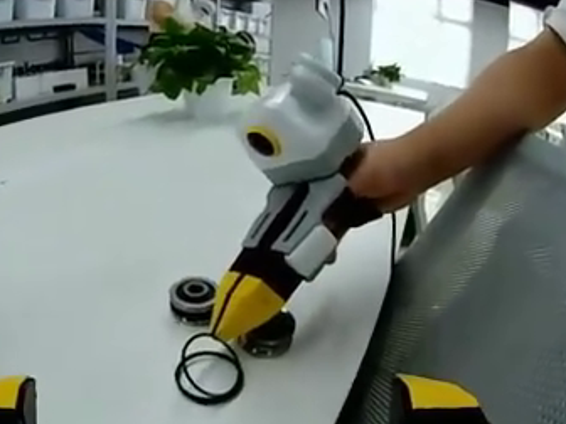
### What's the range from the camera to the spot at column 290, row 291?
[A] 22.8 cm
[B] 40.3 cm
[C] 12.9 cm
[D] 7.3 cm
[A]

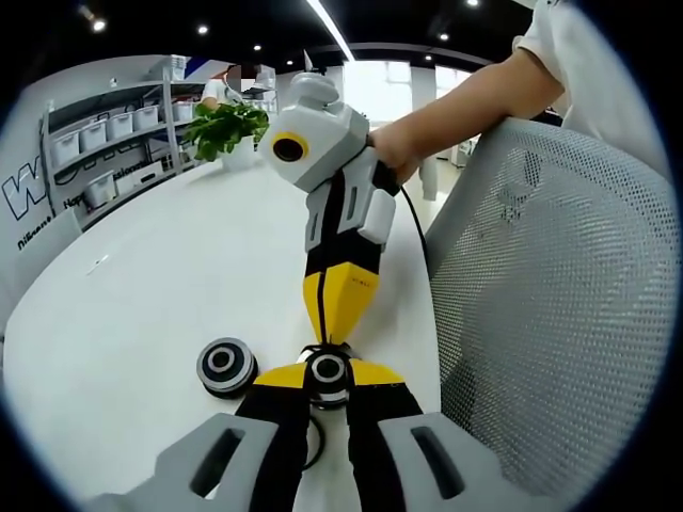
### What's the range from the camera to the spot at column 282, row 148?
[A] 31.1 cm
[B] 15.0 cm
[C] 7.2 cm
[B]

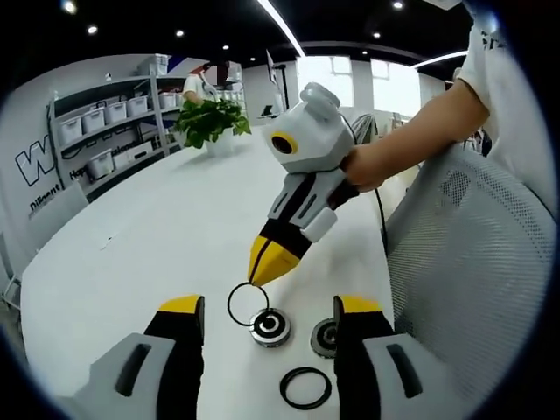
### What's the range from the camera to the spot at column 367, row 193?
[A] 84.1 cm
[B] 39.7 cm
[B]

